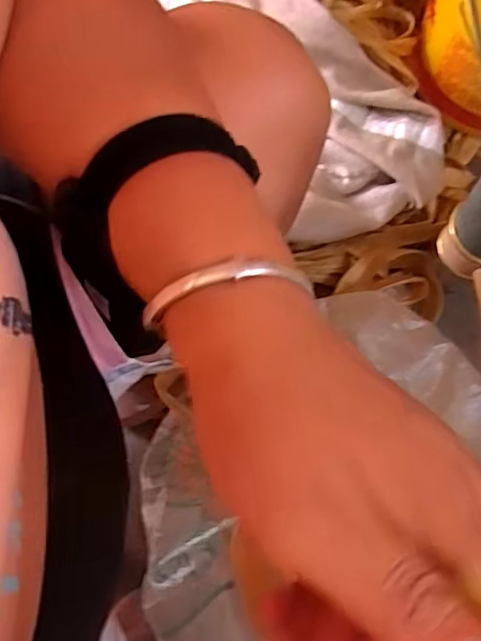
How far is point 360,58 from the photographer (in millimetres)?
597

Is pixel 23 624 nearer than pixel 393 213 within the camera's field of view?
Yes

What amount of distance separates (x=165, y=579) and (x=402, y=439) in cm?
38.9

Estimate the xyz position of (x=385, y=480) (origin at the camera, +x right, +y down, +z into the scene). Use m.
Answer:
(0.038, 0.040, 0.144)

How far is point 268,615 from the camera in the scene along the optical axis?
7.20 inches

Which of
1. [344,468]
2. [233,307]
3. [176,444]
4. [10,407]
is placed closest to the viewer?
[344,468]

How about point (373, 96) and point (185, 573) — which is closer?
point (185, 573)

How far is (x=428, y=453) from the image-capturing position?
15.2cm

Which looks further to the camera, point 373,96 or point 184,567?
point 373,96

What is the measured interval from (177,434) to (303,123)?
0.330 metres

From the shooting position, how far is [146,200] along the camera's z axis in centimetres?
20.2

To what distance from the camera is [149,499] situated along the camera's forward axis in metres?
0.542

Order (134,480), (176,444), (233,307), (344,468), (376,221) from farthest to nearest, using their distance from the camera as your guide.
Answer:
(134,480)
(376,221)
(176,444)
(233,307)
(344,468)

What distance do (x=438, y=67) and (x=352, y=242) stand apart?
0.266 meters

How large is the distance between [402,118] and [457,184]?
13.8 centimetres

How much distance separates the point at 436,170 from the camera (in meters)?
0.625

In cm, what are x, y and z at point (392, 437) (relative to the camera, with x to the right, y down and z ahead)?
(4.1, 3.1, 14.9)

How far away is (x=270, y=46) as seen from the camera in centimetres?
32.0

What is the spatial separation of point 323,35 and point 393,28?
0.175 meters

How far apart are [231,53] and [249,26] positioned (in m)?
0.025

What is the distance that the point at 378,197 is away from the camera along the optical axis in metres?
0.627

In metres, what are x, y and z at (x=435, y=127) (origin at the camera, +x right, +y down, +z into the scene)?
(0.231, -0.228, 0.612)

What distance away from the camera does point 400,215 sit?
655 millimetres
